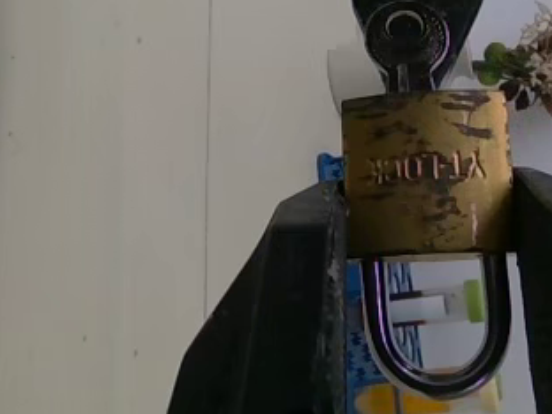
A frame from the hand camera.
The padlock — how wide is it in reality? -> approximately 0.9 inches
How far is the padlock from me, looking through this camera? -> approximately 3.9 inches
